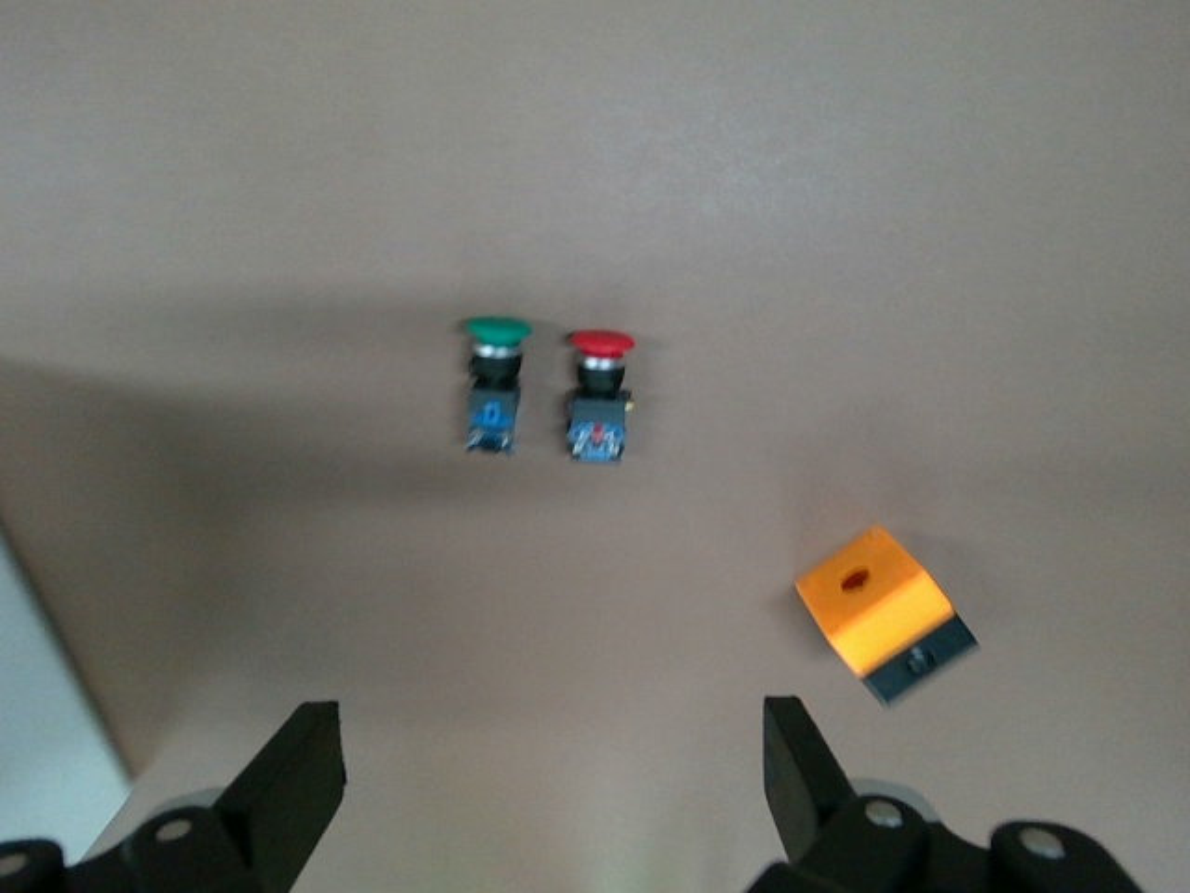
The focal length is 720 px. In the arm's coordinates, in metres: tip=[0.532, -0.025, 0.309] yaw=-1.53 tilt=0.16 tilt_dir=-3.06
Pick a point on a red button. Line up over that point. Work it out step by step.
Red button: at (599, 395)
Spot straight below the gripper: (573, 418)
Error right in the image ≈ 0.017 m
Error up in the image ≈ 0.013 m
Image right, in the arm's axes = (cos(yaw), sin(yaw)) = (cos(-1.53), sin(-1.53)) = (0.041, -0.999)
Image up, in the arm's axes = (-sin(yaw), cos(yaw)) = (0.999, 0.041)
Move = error right · image right + error up · image up = 0.017 · (0.041, -0.999) + 0.013 · (0.999, 0.041) = (0.014, -0.016) m
New position = tip + move = (0.532, -0.025) + (0.014, -0.016) = (0.546, -0.041) m
Distance to move = √(0.014² + (-0.016)²) = 0.021 m
Already lined up (within 0.02 m)? 0.021 ≥ 0.02, so no
